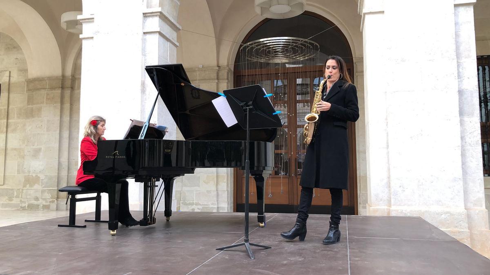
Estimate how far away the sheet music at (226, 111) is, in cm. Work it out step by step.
Edges: (217, 97), (231, 126)
Actual size ≈ 27.6 cm
Size in the image = √((231 - 217)² + (126 - 97)²) = 32 px
Focal length ≈ 400 px
Distance = focal length · actual size / size in the image = 400 · 27.6 / 32 = 345.0 cm
